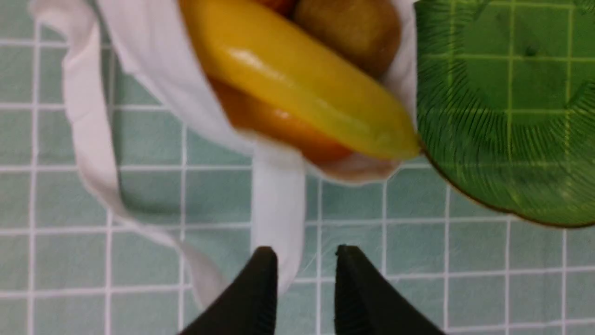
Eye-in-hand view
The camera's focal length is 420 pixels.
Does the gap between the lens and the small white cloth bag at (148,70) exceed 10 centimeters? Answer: yes
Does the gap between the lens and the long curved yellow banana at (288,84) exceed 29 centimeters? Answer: no
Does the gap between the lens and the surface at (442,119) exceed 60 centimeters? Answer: no
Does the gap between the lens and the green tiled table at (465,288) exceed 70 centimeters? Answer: no
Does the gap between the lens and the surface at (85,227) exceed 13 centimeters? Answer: yes
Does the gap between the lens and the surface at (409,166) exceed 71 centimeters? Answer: no
